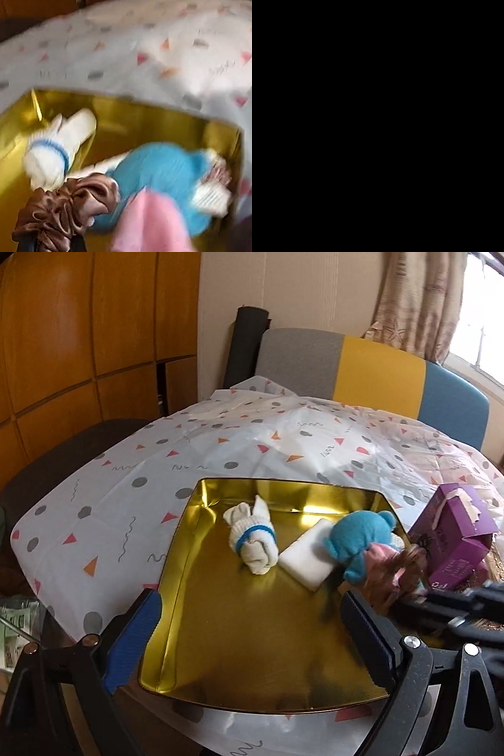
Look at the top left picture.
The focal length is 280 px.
Operator: What depth does the camera see the brown satin scrunchie near (61, 215) at?
A) 10.7 cm
B) 20.3 cm
Robot: A)
Operator: What's the depth to the spot at pixel (76, 9)?
A) 283.4 cm
B) 26.9 cm
C) 129.2 cm
D) 58.9 cm
Robot: C)
Operator: So how far away from us is the spot at pixel (11, 170) in this picture?
A) 31.7 cm
B) 58.9 cm
Robot: A)
Operator: Depth estimate for the spot at pixel (171, 104), please.
A) 19.8 cm
B) 39.2 cm
Robot: B)
